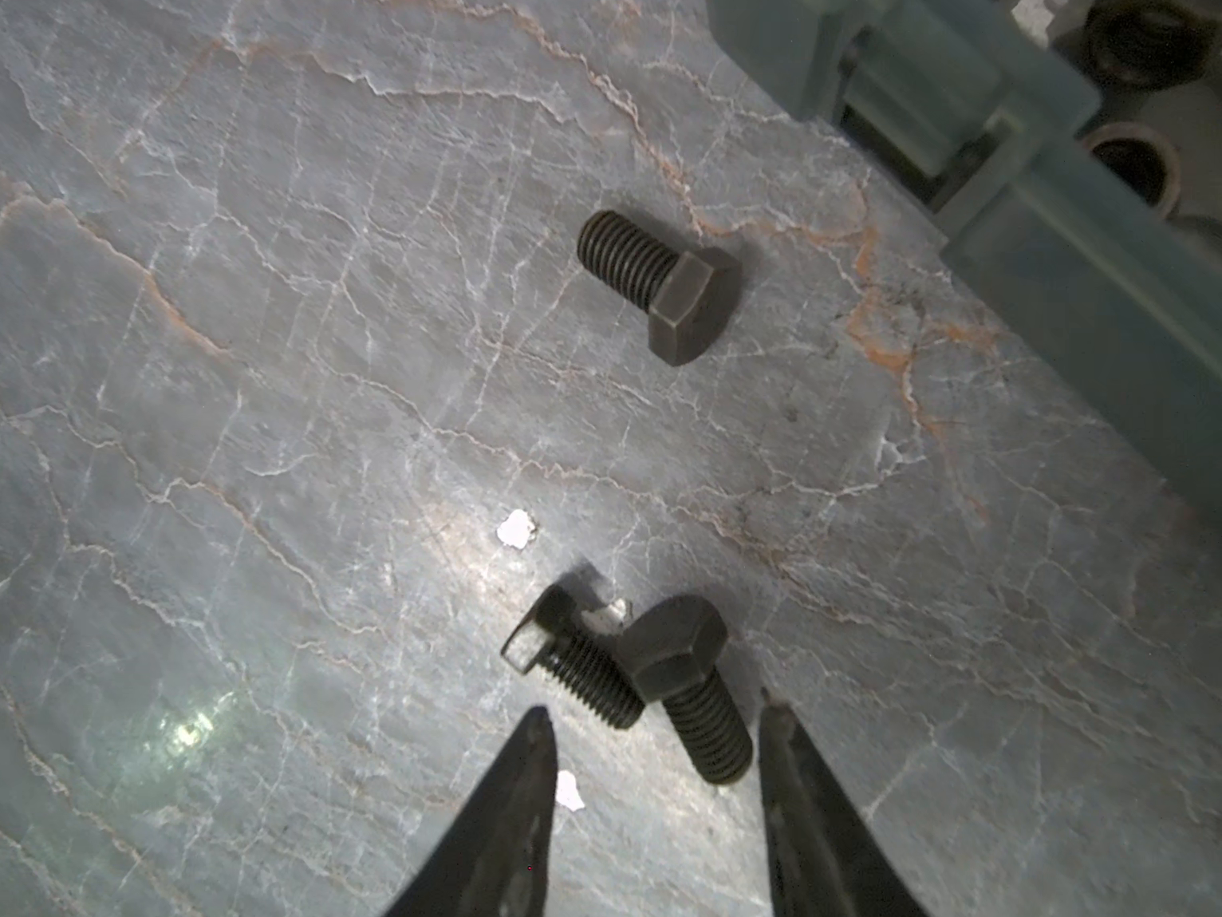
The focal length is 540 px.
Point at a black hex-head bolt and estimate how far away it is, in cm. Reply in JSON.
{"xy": [701, 710], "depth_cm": 11.0}
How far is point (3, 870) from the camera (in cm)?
15.6
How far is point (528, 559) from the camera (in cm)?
13.0
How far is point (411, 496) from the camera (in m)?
0.135
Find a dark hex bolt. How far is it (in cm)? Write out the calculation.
Location: (547, 643)
Endpoints: (524, 617), (644, 706)
Span in the image = sqrt((644 - 524)**2 + (706 - 617)**2) = 149 px
Physical span ~ 3.2 cm
Depth = focal length * physical span / span in the image = 540 * 3.2 / 149 = 11.6 cm
